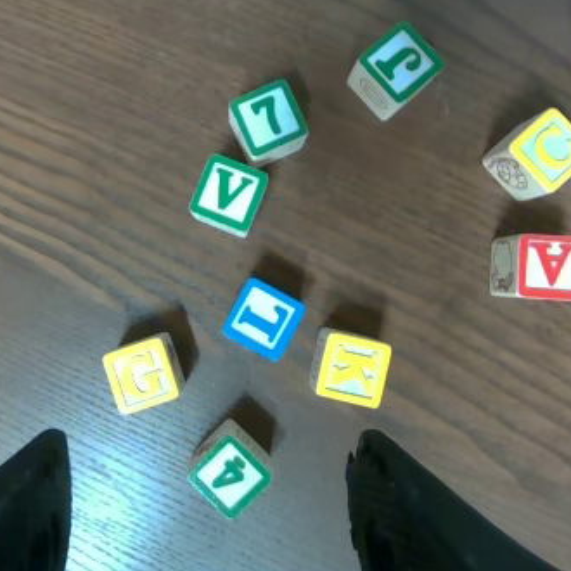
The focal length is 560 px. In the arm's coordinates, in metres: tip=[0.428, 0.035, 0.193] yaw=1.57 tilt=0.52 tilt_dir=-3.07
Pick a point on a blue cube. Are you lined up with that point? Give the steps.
Blue cube: pixel (263, 320)
Spot straight below the gripper: (216, 352)
Error right in the picture ≈ 0.022 m
Error up in the picture ≈ 0.018 m
Picture right, in the arm's axes = (cos(yaw), sin(yaw)) = (cos(1.57), sin(1.57)) = (0.001, 1.000)
Picture up, in the arm's axes = (-sin(yaw), cos(yaw)) = (-1.000, 0.001)
Move = error right × picture right + error up × picture up = 0.022 × (0.001, 1.000) + 0.018 × (-1.000, 0.001) = (-0.018, 0.022) m
New position = tip + move = (0.428, 0.035) + (-0.018, 0.022) = (0.410, 0.057) m
Length of the move = √((-0.018)² + 0.022²) = 0.028 m
Lined up (within 0.02 m)? 0.028 ≥ 0.02, so no
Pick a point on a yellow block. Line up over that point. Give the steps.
Yellow block: pixel (141, 365)
Spot straight below the gripper: (216, 352)
Error right in the picture ≈ -0.035 m
Error up in the picture ≈ -0.004 m
Picture right, in the arm's axes = (cos(yaw), sin(yaw)) = (cos(1.57), sin(1.57)) = (0.001, 1.000)
Picture up, in the arm's axes = (-sin(yaw), cos(yaw)) = (-1.000, 0.001)
Move = error right × picture right + error up × picture up = -0.035 × (0.001, 1.000) + (-0.004) × (-1.000, 0.001) = (0.004, -0.035) m
New position = tip + move = (0.428, 0.035) + (0.004, -0.035) = (0.432, 0.000) m
Length of the move = √(0.004² + (-0.035)²) = 0.035 m
Lined up before the move (within 0.02 m)? 0.035 ≥ 0.02, so no
